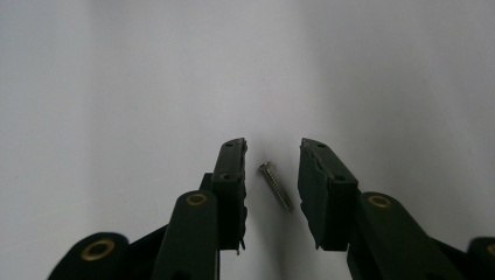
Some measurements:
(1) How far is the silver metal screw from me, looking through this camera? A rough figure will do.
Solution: around 12 cm
